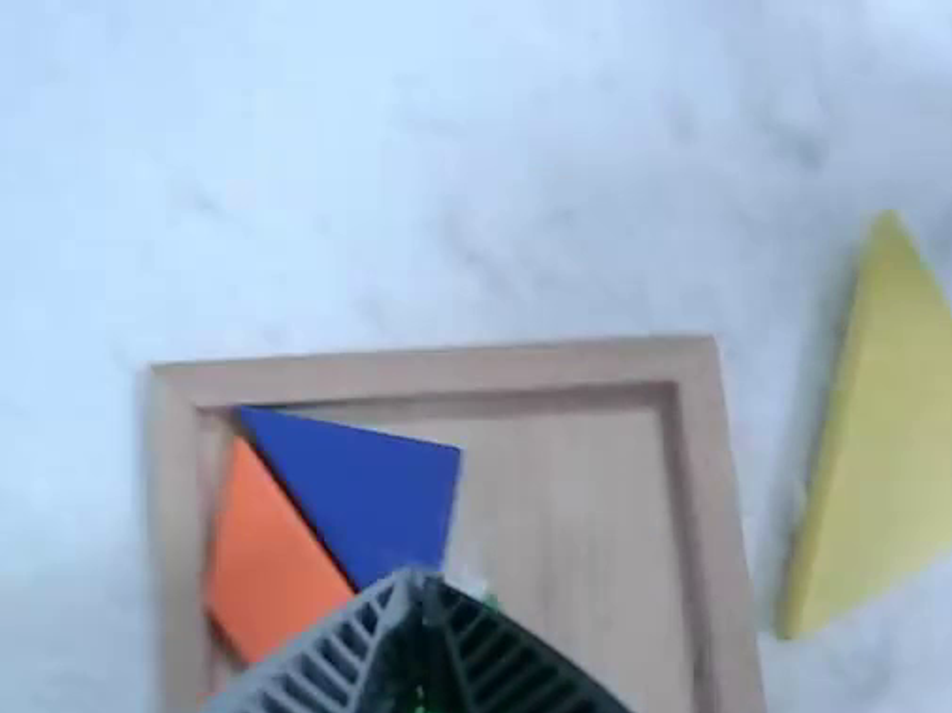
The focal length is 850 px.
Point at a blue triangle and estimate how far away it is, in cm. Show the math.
Position in the image: (374, 493)
Edge pixels: (328, 549), (353, 427)
Span in pixels = √((353 − 328)² + (549 − 427)²) = 125 px
Real span ≈ 2.7 cm
Distance from the camera = focal length × real span / span in pixels = 850 × 2.7 / 125 = 18.4 cm
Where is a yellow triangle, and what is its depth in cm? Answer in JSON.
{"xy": [926, 461], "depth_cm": 18.9}
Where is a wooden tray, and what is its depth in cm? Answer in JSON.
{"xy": [594, 502], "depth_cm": 18.8}
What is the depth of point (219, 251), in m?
0.192
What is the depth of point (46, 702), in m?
0.179
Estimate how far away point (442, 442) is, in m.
0.189
